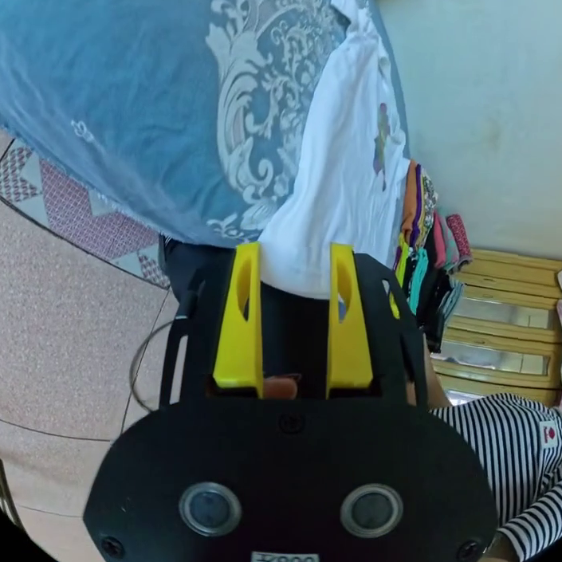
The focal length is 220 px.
From the viewpoint of this photo, the spot at pixel (279,140) is 6.3 inches away.
Checking the spot at pixel (480,148) against the spot at pixel (426,284), the one with less depth is the spot at pixel (480,148).
The spot at pixel (292,62) has a depth from the camera of 5.9 inches.
